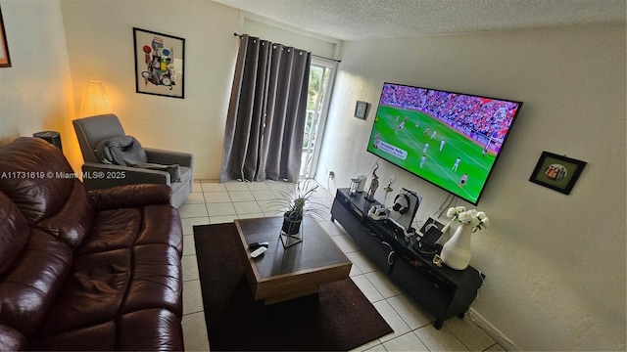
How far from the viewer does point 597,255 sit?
1489 millimetres

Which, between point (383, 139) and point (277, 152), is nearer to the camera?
point (383, 139)

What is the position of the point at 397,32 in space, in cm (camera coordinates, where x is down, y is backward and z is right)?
(-148, -263, 86)

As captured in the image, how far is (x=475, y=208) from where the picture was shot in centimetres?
207

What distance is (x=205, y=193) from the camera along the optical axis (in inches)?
130

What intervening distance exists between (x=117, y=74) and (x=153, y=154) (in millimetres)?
972

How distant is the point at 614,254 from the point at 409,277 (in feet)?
3.86

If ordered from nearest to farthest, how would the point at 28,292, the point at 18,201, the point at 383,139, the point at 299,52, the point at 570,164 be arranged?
the point at 28,292, the point at 18,201, the point at 570,164, the point at 383,139, the point at 299,52

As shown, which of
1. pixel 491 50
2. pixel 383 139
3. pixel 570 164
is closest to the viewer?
pixel 570 164

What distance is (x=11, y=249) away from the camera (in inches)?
44.8

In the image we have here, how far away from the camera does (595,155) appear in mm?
1498

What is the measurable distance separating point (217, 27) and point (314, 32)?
1267mm

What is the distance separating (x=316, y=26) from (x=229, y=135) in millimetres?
1767

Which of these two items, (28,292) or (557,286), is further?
(557,286)

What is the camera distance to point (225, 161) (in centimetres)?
358

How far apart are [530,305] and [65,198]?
3.14 m

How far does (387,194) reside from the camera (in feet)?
9.48

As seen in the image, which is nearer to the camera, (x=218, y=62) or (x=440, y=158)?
(x=440, y=158)

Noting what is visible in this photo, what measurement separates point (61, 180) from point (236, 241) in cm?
116

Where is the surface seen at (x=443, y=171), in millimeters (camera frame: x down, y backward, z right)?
(-38, -2221, 1128)

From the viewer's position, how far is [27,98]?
1.99m

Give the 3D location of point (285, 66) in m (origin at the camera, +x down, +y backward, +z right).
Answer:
(-1.51, -3.50, -0.38)

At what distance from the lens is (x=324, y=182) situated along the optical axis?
4238 millimetres
